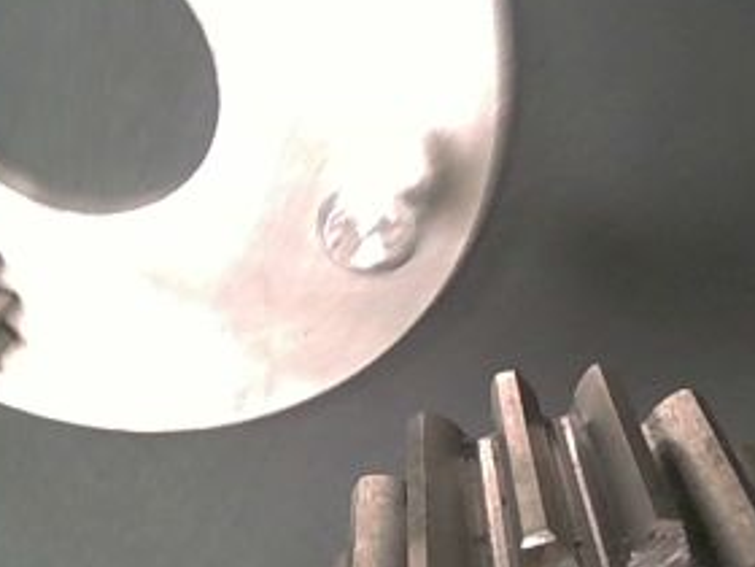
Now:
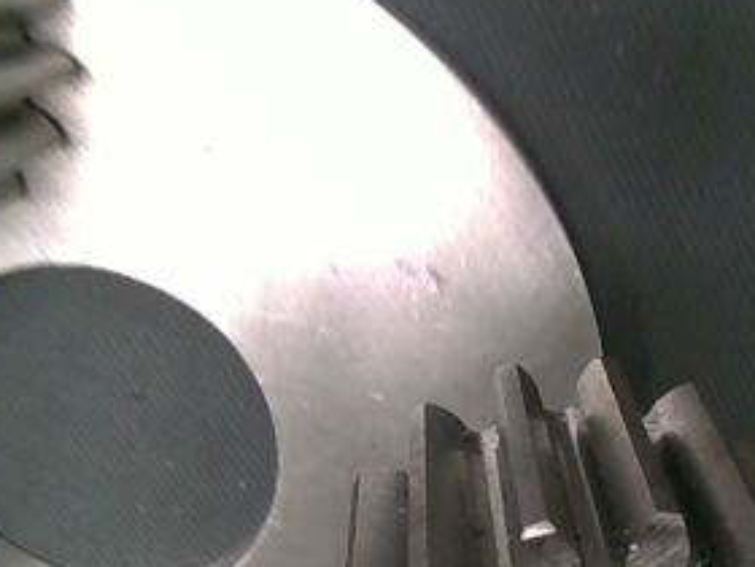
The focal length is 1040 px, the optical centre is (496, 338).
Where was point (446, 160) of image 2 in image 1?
out of view
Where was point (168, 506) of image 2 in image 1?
[134, 133]
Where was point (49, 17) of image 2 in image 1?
out of view
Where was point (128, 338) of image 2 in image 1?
out of view
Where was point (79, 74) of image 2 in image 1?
out of view
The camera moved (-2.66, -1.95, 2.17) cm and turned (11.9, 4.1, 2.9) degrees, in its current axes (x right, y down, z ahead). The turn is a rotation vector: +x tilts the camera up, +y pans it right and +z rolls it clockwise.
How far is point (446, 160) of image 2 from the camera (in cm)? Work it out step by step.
Same point in image 1: out of view, so can't triangulate
Depth by eye ~ 12.9 cm
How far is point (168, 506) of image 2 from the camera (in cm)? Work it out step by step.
Same point in image 1: (134, 133)
Lens distortion: small
Corrected for the turn = (134, 133) rotated by (-11.9, -4.1, -2.9) degrees = (51, 370)
Shift in y = 370 - 506 = -136 px
Pixels from centre = 370 - 338 = 32 px
Depth = (focal length * move down - pixels from centre * move ahead) / shift = (1040 * (-1.95) - 32 * 2.17) / (-136) = (-2028 - 69.44) / (-136) = -2097.44 / (-136) = 15.4 cm
